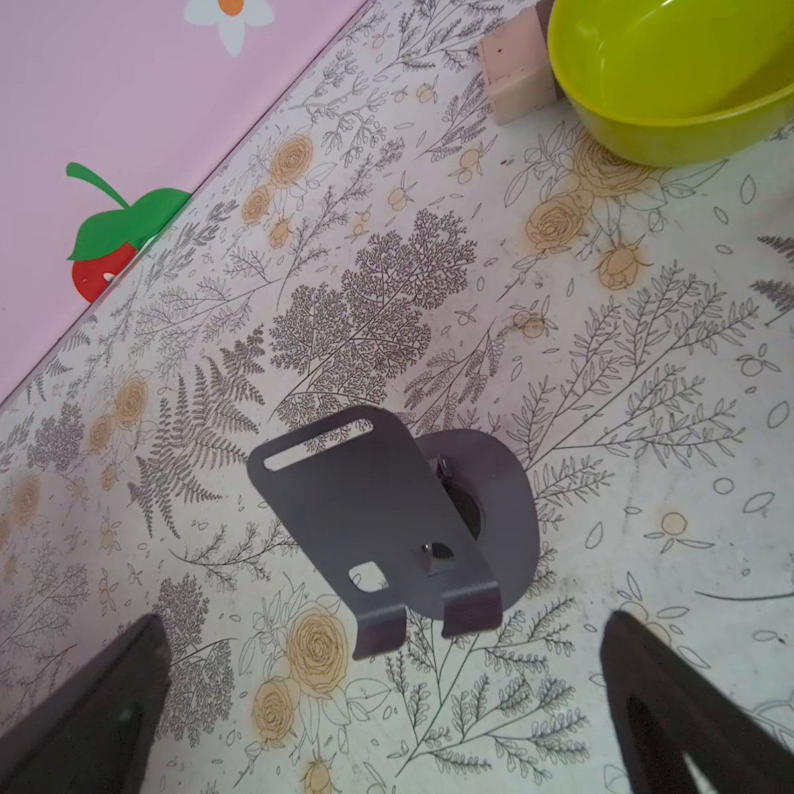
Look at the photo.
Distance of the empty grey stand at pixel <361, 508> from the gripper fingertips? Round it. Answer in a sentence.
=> Measured at the fingertips, my distance to the empty grey stand at pixel <361, 508> is 5 cm.
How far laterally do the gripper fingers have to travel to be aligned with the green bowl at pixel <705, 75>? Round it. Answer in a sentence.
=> Centering the tool tip on the green bowl at pixel <705, 75> calls for a sideways translation of 15 cm to the right.
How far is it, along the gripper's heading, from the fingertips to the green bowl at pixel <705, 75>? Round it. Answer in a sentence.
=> The forward offset of the green bowl at pixel <705, 75> from the gripper's fingertips along the gripper's axis is 17 cm.
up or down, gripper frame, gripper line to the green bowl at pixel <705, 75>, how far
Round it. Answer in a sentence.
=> To bring the jaws onto the green bowl at pixel <705, 75> vertically in the wrist view, the gripper should travel 11 cm up.
